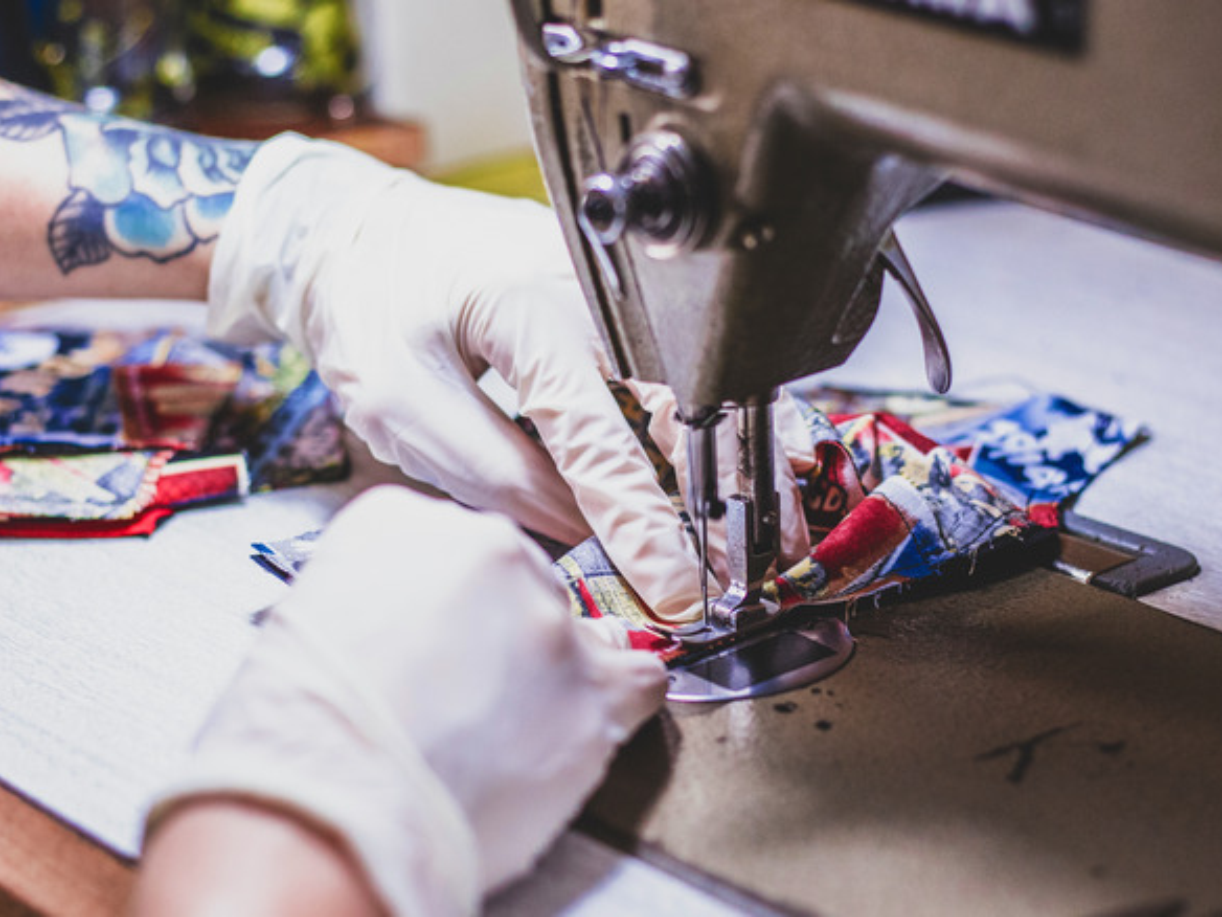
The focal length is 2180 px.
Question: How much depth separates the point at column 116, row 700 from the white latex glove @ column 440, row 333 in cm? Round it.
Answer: 8

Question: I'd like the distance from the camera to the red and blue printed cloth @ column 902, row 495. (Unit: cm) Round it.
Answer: 50

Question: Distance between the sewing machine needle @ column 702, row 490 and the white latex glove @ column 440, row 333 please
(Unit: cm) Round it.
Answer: 11

